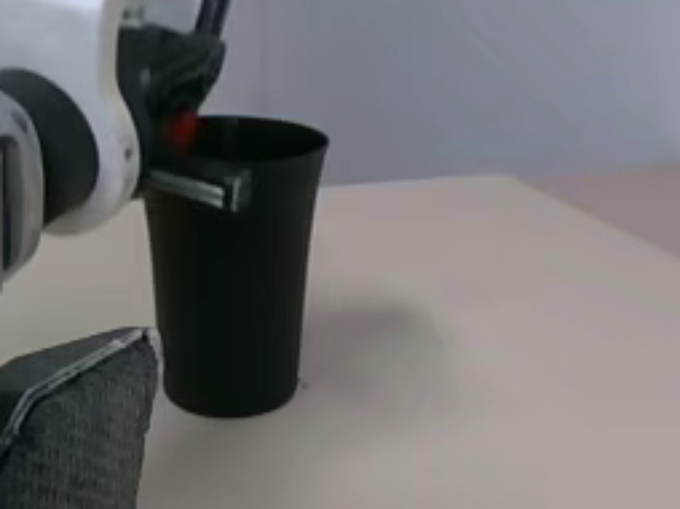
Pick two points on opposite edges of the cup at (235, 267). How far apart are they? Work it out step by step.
Actual size ≈ 6.2 cm
Edges: (151, 256), (305, 276)
Size in the image = √((305 - 151)² + (276 - 256)²) = 155 px
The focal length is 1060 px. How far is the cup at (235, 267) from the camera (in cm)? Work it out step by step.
Distance = focal length · actual size / size in the image = 1060 · 6.2 / 155 = 42.4 cm
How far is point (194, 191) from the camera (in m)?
0.378
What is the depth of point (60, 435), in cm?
7.6
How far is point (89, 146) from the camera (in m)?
0.314
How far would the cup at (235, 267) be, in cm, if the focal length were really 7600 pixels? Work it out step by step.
Distance = focal length · actual size / size in the image = 7600 · 6.2 / 155 = 304.0 cm
